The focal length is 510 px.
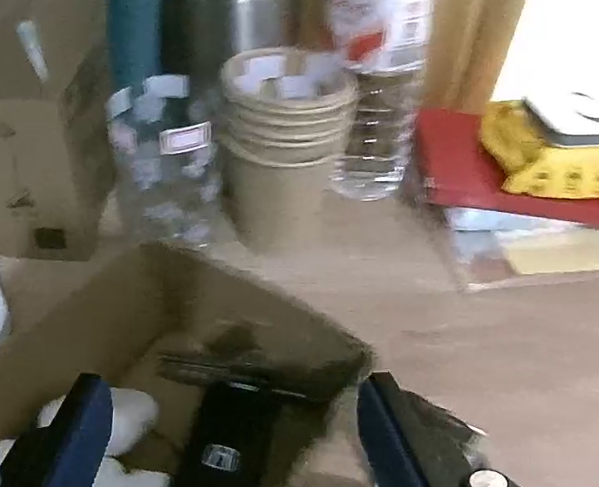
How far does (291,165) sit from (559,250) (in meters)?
0.22

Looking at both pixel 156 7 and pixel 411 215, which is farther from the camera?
pixel 411 215

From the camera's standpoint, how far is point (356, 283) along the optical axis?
1.046 ft

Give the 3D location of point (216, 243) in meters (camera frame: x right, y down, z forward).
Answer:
(-0.054, 0.000, 0.331)

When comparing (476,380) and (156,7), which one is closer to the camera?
(476,380)

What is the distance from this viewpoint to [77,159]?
275mm

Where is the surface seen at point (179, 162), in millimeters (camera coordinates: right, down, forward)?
(-61, -42, 258)

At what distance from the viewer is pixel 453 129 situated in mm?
388

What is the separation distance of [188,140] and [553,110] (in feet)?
0.81

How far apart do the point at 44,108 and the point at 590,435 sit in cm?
35.0

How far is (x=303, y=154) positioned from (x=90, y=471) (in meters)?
0.21

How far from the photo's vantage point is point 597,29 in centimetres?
55.3

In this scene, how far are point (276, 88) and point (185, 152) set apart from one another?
0.231ft

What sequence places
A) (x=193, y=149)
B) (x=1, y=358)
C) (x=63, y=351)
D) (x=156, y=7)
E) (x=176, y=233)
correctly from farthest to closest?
(x=156, y=7) > (x=176, y=233) > (x=193, y=149) > (x=63, y=351) > (x=1, y=358)

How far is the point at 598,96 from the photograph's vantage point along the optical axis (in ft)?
1.11

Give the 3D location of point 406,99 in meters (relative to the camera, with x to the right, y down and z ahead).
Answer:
(0.073, -0.096, 0.331)

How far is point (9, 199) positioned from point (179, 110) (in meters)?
0.12

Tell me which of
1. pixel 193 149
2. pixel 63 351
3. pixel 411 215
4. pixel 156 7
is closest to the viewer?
pixel 63 351

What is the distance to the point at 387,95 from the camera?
1.055 feet

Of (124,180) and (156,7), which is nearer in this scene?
(124,180)

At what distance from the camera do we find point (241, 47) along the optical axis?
0.29 metres

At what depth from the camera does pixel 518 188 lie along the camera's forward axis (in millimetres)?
330

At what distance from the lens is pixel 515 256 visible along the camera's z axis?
344 millimetres
